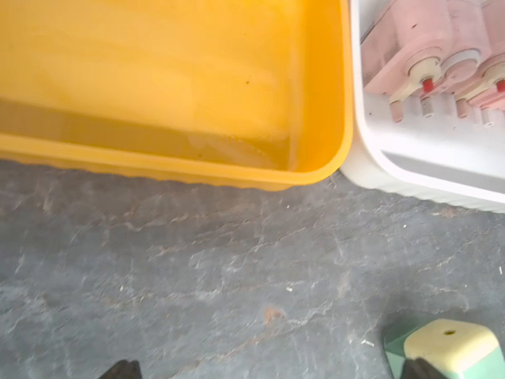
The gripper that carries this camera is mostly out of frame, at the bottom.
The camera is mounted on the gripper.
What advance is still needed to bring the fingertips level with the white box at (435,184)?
About 0.157 meters
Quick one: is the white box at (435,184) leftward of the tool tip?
No
